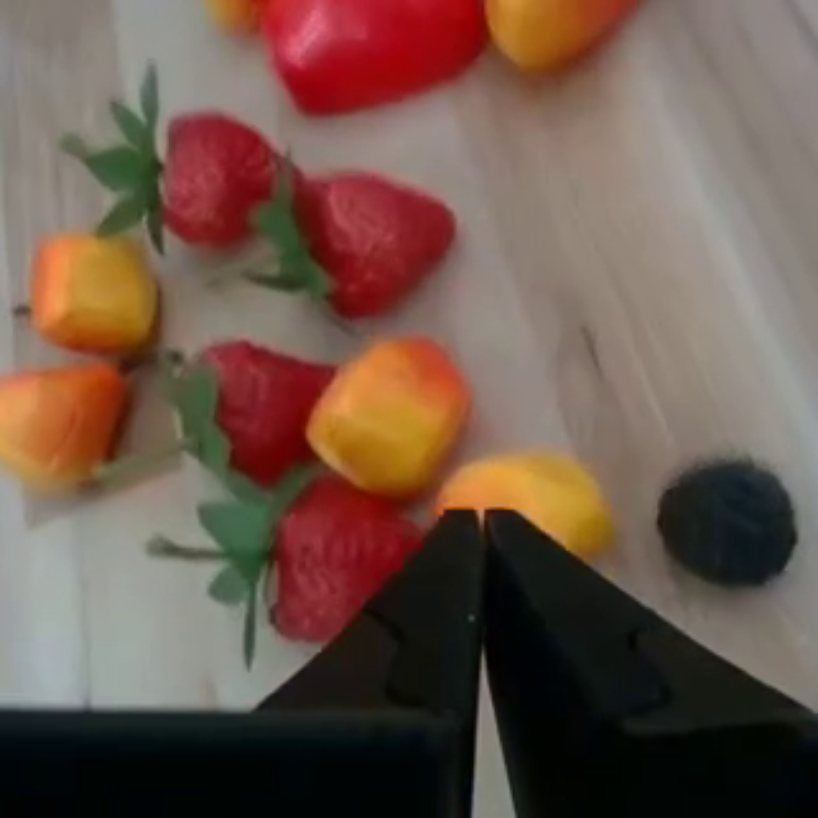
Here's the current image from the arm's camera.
> Determine the physical width of the black berry. Reply in plain English.
Looks like 0.022 m.
> Estimate depth: the strawberry. Reply in plain English.
Around 0.150 m.
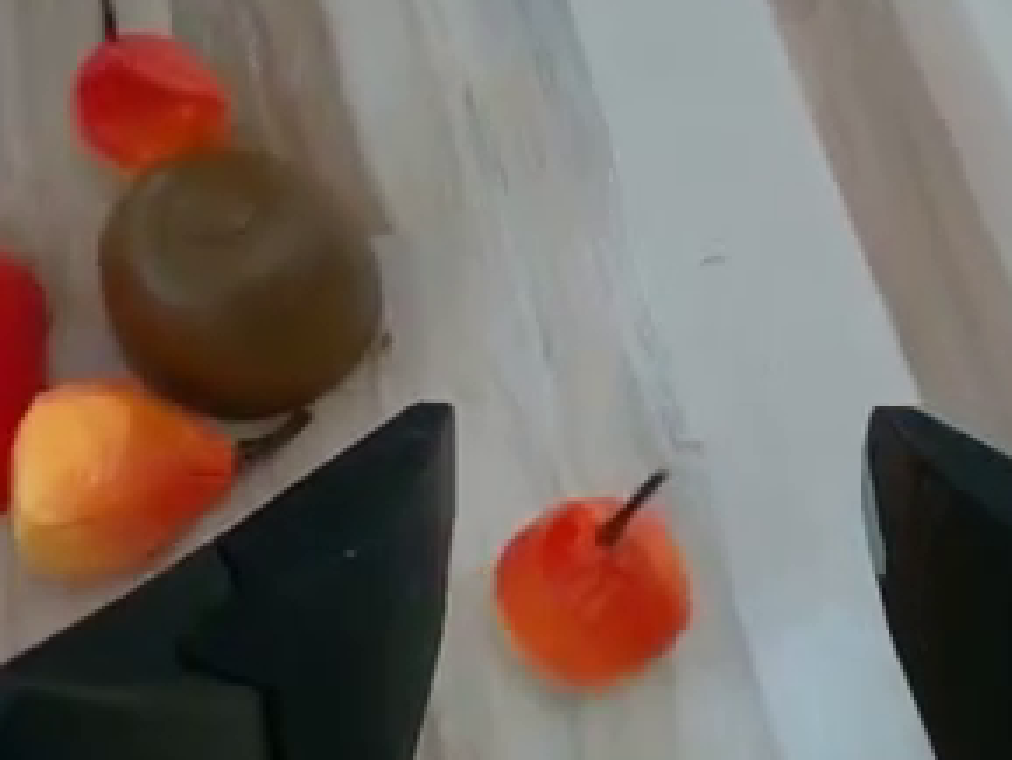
> Determine the physical width of the small red-orange cherry. Reply in plain English.
Looks like 0.030 m.
> Estimate depth: the small red-orange cherry. Reply in plain English.
Around 0.171 m.
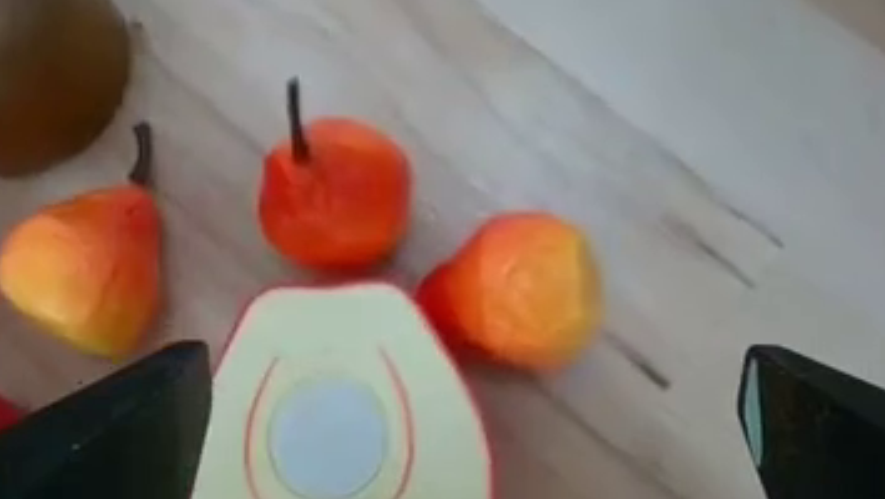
> Determine the physical width of the peach-coloured fruit. Reply in plain English.
Looks like 0.031 m.
> Estimate depth: the halved apple. Reply in plain English.
Around 0.139 m.
